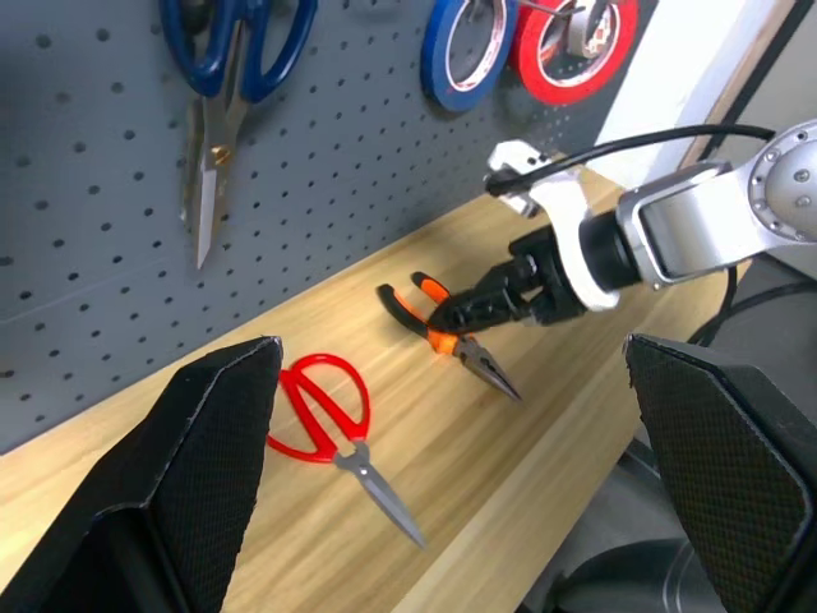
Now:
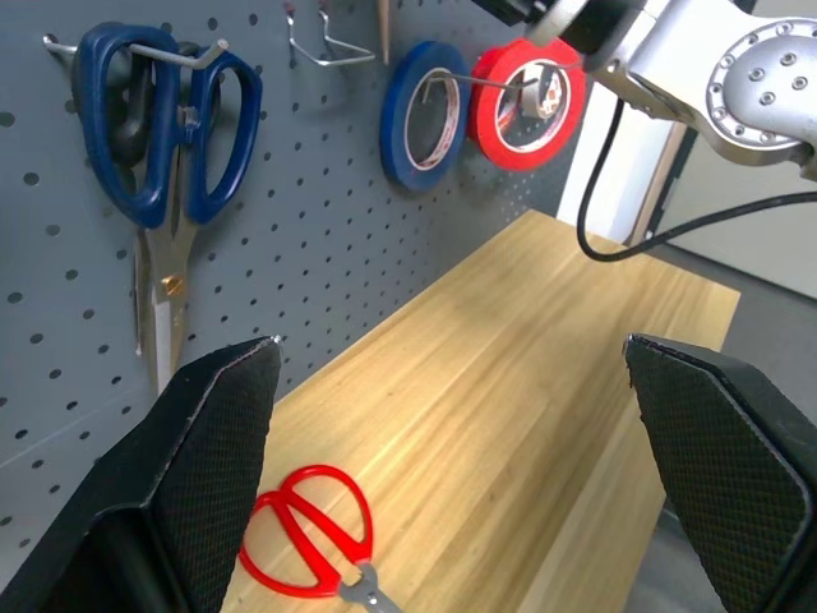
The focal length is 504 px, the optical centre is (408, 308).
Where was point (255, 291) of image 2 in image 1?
[288, 184]
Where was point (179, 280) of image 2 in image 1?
[227, 151]
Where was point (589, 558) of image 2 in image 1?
[560, 467]
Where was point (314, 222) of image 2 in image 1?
[349, 126]
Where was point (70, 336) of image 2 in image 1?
[122, 194]
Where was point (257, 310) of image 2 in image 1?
[287, 204]
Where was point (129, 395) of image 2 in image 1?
[166, 261]
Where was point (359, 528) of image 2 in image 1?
[358, 412]
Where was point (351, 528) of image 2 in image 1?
[351, 411]
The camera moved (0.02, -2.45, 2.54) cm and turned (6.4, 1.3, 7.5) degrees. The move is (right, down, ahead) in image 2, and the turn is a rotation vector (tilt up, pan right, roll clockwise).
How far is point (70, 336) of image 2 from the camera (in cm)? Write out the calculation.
Match in image 1: (122, 194)
Lens distortion: small
Without the rotation = (122, 194) rotated by (-6.4, -1.3, -7.5) degrees = (102, 289)
Parallax in y = 289 − 336 = -47 px
Pixels from centre = 289 − 308 = -19 px
Depth = (focal length × move down − pixels from centre × move ahead) ÷ parallax = (504 × (-2.45) − (-19) × 2.54) ÷ (-47) = (-1234.8 − (-48.26)) ÷ (-47) = -1186.54 ÷ (-47) = 25.2 cm
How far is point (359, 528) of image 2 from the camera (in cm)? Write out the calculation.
Match in image 1: (358, 412)
Lens distortion: small
Without the rotation = (358, 412) rotated by (-6.4, -1.3, -7.5) degrees = (363, 479)
Parallax in y = 479 − 528 = -49 px
Pixels from centre = 479 − 308 = 171 px
Depth = (focal length × move down − pixels from centre × move ahead) ÷ parallax = (504 × (-2.45) − 171 × 2.54) ÷ (-49) = (-1234.8 − 434.34) ÷ (-49) = -1669.14 ÷ (-49) = 34.1 cm
